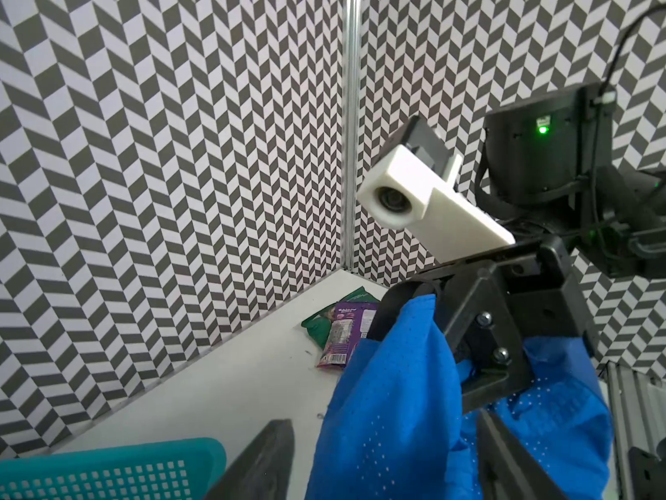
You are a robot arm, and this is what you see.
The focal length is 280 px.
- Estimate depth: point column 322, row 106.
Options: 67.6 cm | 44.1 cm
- 67.6 cm
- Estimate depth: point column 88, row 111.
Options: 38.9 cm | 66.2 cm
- 38.9 cm
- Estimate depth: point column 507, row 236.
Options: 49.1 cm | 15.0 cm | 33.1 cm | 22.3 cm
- 15.0 cm
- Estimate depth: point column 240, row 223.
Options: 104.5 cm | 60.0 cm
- 60.0 cm
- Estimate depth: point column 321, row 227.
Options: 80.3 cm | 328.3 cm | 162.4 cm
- 80.3 cm
